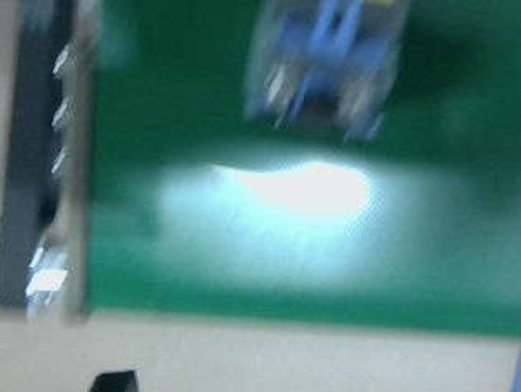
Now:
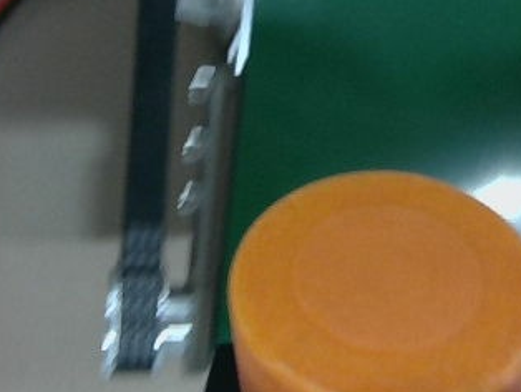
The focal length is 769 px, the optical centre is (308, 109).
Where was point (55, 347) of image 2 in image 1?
hidden
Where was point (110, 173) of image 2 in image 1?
hidden
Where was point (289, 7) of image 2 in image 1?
out of view
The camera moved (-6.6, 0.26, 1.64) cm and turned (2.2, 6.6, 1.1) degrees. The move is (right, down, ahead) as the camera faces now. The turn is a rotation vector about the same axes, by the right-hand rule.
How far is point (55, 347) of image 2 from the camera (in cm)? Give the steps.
Match in image 1: hidden, so can't triangulate
Depth ≈ 26.5 cm
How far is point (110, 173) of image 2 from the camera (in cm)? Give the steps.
Match in image 1: hidden, so can't triangulate
Depth ≈ 25.7 cm
